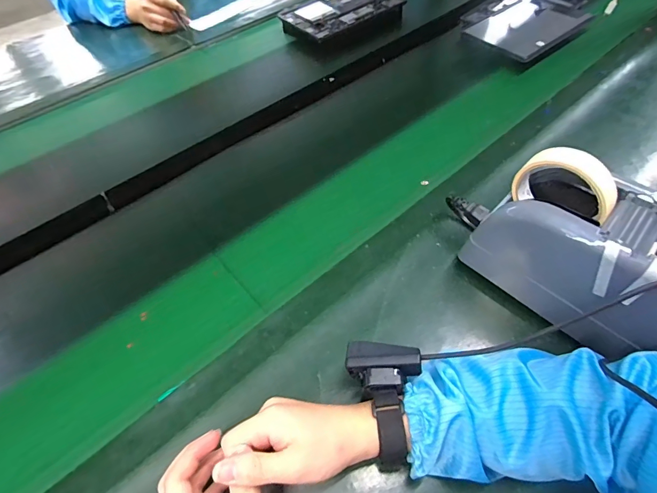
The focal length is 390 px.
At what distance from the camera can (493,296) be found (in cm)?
44.5

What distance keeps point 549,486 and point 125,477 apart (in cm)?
38.6

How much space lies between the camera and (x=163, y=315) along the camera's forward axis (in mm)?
474

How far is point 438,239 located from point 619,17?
2.280ft

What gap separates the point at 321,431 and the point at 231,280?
238 millimetres

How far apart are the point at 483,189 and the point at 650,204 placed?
0.216 metres

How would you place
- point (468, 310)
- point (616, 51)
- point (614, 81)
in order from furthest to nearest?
point (616, 51)
point (614, 81)
point (468, 310)

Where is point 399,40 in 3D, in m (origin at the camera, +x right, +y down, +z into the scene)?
(0.149, -0.425, 0.789)

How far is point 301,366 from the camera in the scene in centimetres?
42.0

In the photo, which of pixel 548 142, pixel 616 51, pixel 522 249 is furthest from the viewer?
pixel 616 51

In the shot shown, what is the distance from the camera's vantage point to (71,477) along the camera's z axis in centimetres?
37.3

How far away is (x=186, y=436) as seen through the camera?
382 mm

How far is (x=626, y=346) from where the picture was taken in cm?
35.2

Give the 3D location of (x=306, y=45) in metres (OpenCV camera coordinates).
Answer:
(-0.047, -0.451, 0.873)

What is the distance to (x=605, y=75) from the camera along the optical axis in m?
0.696

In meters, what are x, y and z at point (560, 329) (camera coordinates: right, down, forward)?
(0.253, 0.091, 0.403)

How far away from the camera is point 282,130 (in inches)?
27.83

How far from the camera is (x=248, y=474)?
0.931ft

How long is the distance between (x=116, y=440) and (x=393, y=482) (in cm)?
26.8

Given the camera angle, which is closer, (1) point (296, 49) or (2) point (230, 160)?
(2) point (230, 160)

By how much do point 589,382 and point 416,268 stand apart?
218mm

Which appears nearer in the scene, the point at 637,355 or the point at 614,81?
the point at 637,355

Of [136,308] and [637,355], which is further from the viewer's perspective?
[136,308]
